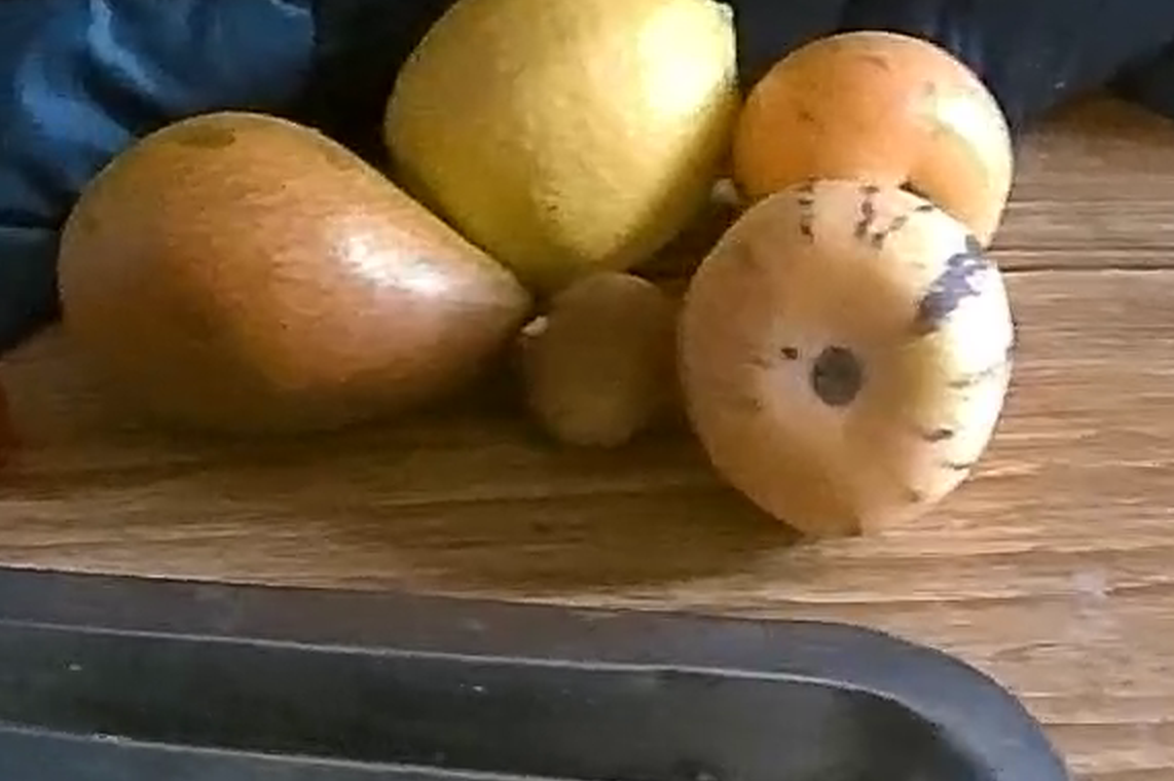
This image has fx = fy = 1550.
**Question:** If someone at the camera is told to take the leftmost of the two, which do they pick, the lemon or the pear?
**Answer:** the pear

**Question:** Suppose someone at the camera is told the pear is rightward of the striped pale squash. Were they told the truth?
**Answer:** no

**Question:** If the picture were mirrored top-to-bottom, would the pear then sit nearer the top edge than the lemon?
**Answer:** yes

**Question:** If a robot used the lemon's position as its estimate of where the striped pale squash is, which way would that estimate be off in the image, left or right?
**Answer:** left

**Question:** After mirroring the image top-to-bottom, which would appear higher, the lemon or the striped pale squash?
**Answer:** the striped pale squash

